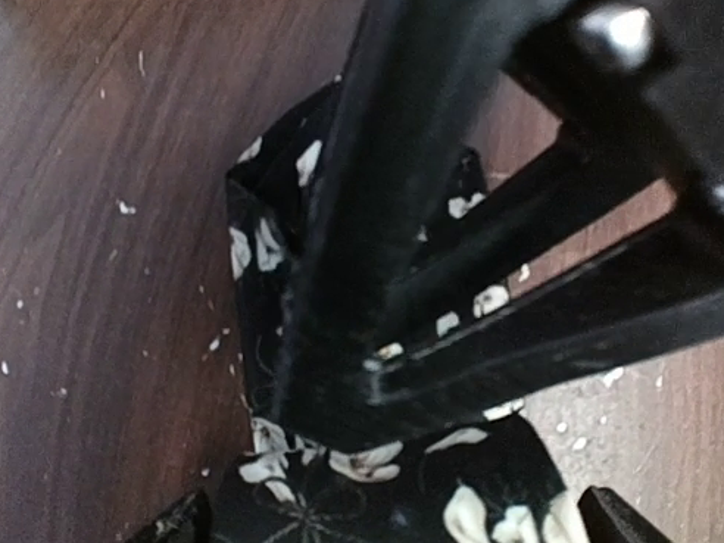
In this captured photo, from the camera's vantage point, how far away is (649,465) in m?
0.120

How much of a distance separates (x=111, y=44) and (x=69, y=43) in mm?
24

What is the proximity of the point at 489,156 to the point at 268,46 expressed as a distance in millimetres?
91

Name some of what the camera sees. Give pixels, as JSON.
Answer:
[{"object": "tie", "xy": [352, 524]}]

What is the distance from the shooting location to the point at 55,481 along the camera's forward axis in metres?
0.119

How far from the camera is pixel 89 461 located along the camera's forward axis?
12.2cm

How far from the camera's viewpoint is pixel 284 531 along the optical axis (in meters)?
0.090

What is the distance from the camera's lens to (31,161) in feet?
0.509

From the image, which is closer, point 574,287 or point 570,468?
point 574,287

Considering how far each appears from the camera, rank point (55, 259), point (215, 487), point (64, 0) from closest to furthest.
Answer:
1. point (215, 487)
2. point (55, 259)
3. point (64, 0)

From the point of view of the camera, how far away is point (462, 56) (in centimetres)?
3.0

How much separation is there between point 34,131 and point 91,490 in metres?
0.133

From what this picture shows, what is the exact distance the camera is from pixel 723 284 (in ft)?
0.137

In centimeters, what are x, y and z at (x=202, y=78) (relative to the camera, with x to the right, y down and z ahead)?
(-5.9, -7.0, 16.5)

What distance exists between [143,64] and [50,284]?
0.091m

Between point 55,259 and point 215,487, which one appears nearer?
point 215,487

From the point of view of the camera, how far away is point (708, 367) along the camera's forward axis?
0.129m

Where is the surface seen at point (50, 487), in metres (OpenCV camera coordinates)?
(-0.094, 0.064, 0.119)
